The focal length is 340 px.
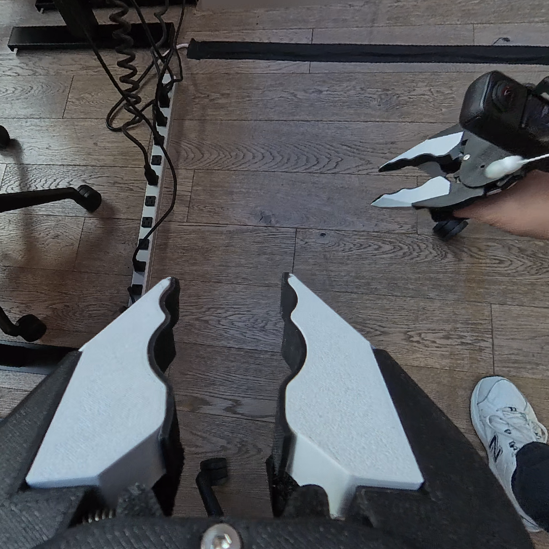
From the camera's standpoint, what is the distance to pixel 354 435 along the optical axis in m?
0.070

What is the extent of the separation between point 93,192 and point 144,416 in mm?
999

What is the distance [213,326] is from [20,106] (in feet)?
3.211

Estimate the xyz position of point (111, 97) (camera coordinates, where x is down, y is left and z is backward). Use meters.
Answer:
(-0.551, 0.520, -1.071)

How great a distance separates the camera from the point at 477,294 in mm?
877

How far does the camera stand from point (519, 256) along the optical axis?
910mm

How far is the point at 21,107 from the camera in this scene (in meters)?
1.062

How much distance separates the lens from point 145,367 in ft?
0.268

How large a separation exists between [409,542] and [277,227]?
2.934 feet

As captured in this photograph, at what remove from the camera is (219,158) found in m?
0.999

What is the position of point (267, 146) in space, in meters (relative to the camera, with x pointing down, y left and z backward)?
(-0.356, 0.029, -1.012)

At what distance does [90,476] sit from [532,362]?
0.995 metres

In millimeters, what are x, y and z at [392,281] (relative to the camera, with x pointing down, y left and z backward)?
(24, -282, -886)

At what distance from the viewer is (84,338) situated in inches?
32.42

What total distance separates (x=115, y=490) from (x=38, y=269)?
104.5 cm

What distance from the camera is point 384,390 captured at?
8.2cm

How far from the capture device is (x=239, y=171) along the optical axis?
98.7 centimetres
